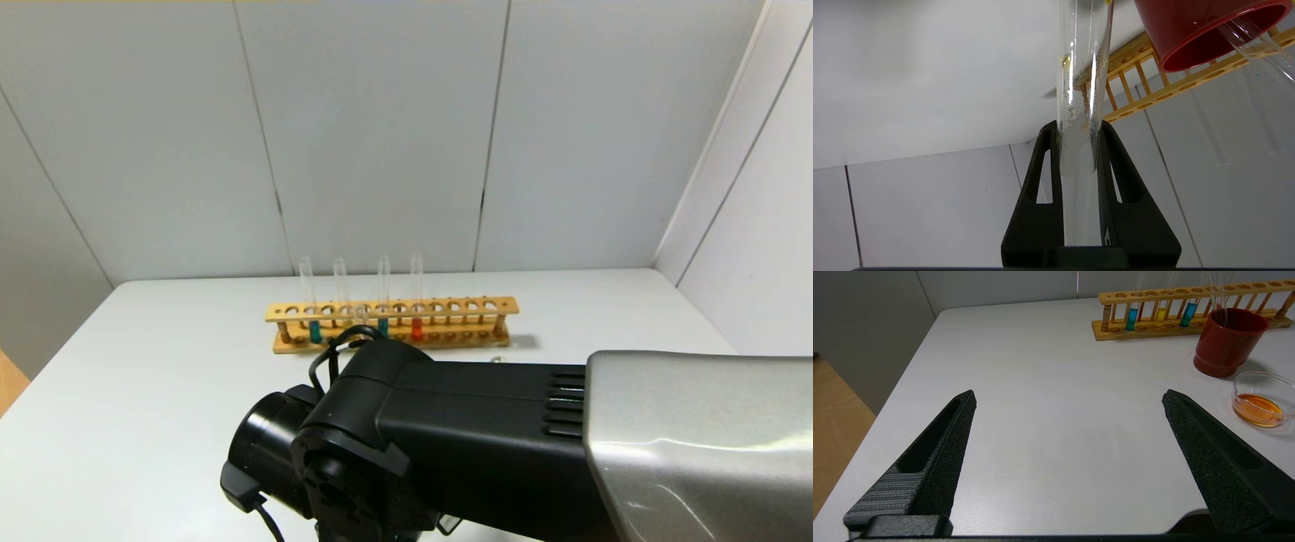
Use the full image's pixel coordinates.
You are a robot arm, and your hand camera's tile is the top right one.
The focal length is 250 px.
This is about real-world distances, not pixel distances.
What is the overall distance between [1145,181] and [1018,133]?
34.5 cm

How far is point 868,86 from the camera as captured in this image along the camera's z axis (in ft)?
0.801

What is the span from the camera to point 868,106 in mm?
283

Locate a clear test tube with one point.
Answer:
[1082, 74]

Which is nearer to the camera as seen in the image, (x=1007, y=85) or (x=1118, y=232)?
(x=1118, y=232)

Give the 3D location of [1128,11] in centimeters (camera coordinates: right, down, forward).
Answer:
(7.8, -13.7, 26.2)

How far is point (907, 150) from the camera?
0.513 meters

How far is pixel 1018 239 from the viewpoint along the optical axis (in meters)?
0.079

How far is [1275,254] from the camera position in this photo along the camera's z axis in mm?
413

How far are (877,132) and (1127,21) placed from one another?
382 millimetres

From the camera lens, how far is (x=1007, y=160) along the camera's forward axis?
2.466 ft

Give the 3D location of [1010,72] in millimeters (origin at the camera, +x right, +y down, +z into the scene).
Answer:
(-59, -86, 318)

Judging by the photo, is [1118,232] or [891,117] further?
[891,117]

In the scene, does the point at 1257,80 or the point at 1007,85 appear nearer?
the point at 1007,85

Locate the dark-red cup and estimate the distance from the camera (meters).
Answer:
(1189, 29), 0.150 meters

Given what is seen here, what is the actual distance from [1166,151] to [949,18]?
47.5 cm

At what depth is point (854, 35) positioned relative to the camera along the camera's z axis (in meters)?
0.178

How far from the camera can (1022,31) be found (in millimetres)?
243

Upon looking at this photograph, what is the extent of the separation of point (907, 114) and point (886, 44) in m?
0.166
